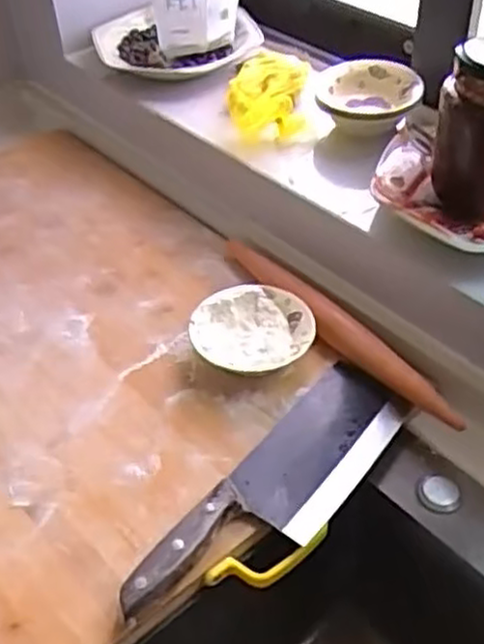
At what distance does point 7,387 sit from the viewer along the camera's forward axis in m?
0.682

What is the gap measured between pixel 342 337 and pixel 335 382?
0.048m

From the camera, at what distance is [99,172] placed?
97.0 centimetres

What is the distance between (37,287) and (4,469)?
0.748ft

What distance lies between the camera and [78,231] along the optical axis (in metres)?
0.850

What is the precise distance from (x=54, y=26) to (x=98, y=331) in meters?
0.478

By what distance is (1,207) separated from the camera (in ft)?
2.948

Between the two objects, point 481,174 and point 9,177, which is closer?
point 481,174

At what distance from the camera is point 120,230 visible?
0.853 meters

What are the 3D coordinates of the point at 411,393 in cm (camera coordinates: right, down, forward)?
(14.8, 6.2, 63.9)

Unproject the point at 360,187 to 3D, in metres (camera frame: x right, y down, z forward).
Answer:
(0.126, -0.142, 0.783)

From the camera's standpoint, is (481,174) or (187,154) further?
(187,154)

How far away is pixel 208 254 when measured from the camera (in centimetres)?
80.7

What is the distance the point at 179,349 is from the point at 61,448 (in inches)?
5.78

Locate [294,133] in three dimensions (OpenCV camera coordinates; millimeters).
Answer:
(57, -202, 799)

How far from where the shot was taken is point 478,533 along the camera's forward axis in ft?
1.880

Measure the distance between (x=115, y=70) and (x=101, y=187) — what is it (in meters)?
0.141

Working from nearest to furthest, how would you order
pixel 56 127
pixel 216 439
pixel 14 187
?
pixel 216 439, pixel 14 187, pixel 56 127

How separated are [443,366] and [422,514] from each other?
14.6cm

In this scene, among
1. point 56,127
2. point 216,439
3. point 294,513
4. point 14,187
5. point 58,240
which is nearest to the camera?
point 294,513

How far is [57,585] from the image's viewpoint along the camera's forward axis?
1.736 ft

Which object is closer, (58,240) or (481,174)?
(481,174)

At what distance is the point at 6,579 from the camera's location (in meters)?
0.536
